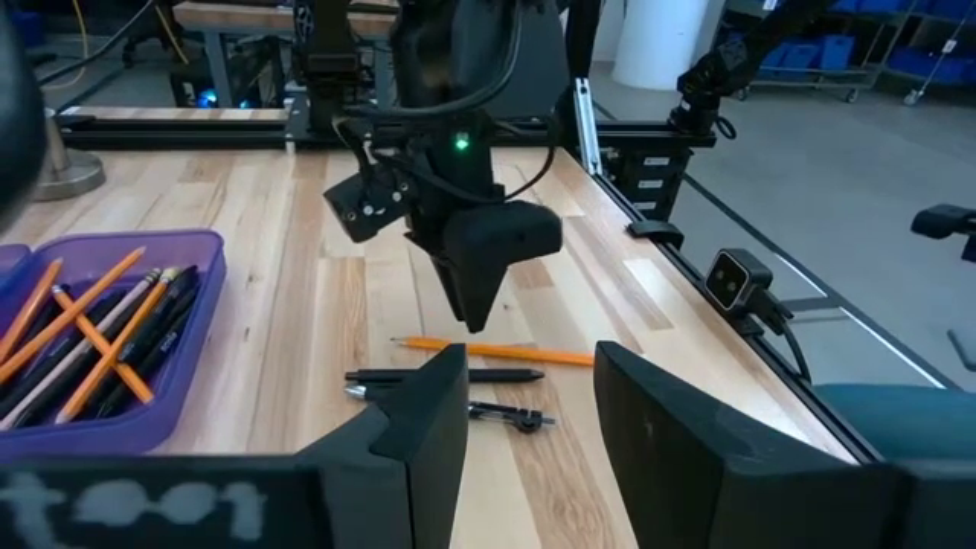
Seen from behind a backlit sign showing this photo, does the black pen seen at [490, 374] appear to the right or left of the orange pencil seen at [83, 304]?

left

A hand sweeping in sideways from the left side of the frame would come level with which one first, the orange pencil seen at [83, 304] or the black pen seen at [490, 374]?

the orange pencil

